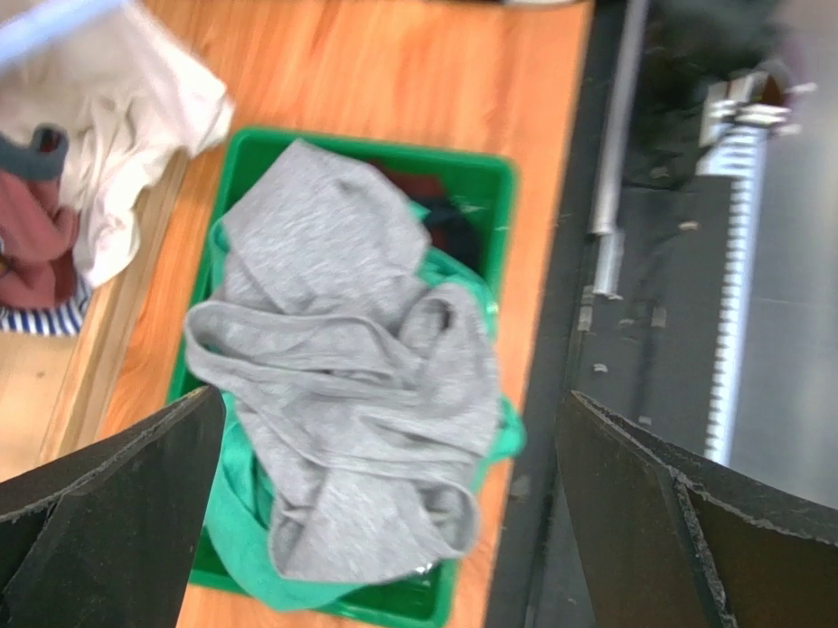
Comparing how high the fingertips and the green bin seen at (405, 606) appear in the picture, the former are higher.
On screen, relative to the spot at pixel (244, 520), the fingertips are higher.
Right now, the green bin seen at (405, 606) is 13.2 in from the gripper tips.
